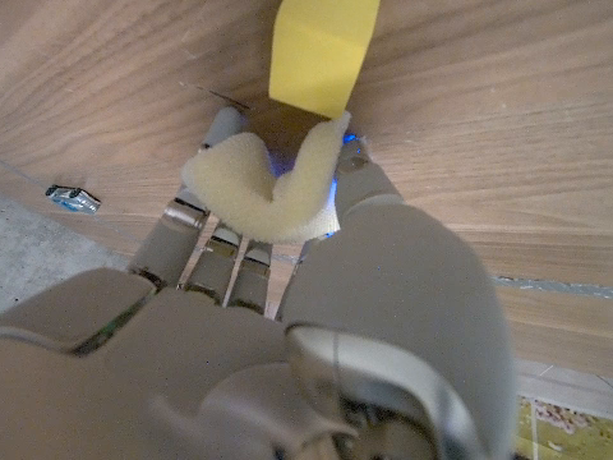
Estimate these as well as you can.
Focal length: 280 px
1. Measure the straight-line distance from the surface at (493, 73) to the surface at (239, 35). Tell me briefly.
The distance separating the surface at (493, 73) and the surface at (239, 35) is roughly 3.2 in.
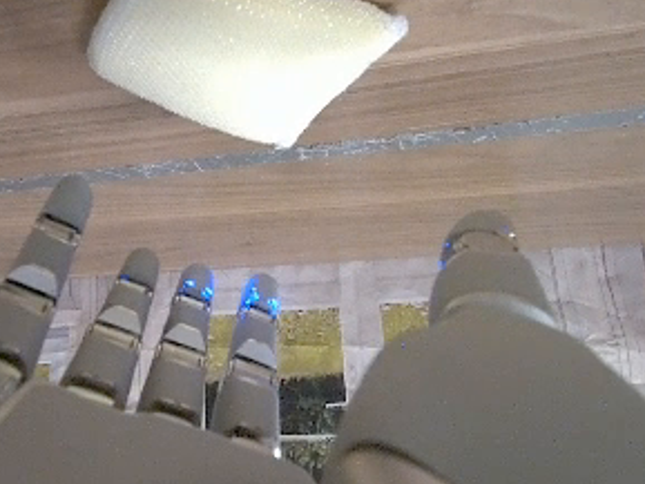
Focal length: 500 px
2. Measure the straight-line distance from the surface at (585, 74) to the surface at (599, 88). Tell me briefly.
The distance separating the surface at (585, 74) and the surface at (599, 88) is roughly 0.7 in.
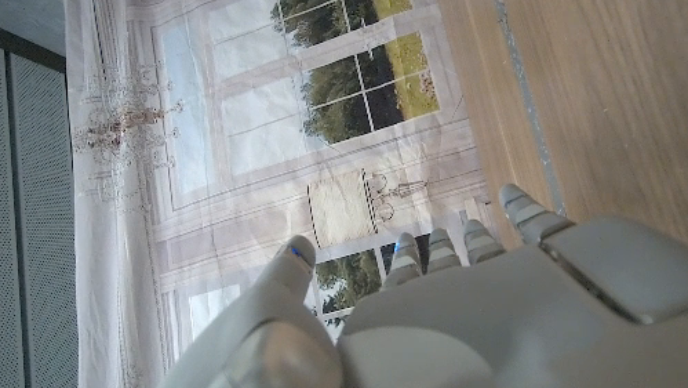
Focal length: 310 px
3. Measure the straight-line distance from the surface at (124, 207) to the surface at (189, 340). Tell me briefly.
The distance separating the surface at (124, 207) and the surface at (189, 340) is roughly 11.2 in.
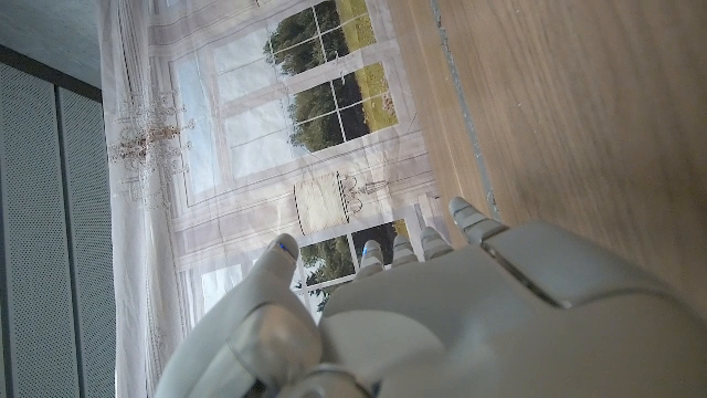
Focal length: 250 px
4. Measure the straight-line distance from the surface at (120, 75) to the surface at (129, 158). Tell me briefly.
The distance separating the surface at (120, 75) and the surface at (129, 158) is roughly 9.1 in.
